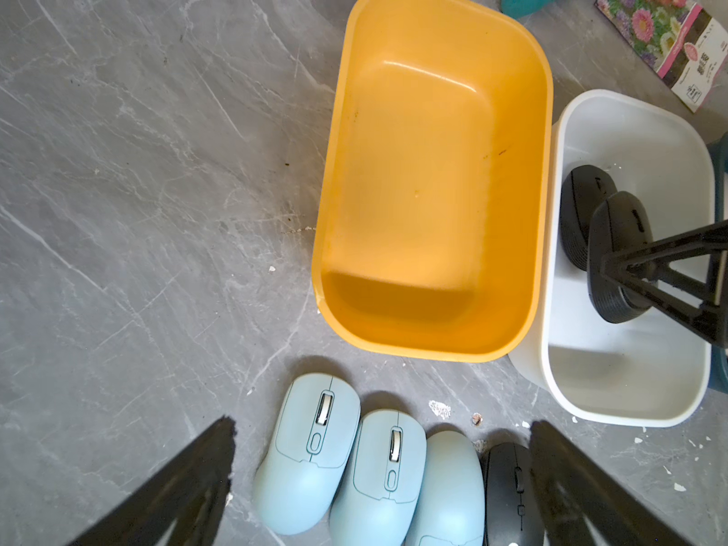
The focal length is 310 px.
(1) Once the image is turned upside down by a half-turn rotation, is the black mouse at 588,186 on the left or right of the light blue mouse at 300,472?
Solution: left
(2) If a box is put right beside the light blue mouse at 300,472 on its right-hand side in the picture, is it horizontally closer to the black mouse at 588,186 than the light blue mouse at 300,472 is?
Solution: yes
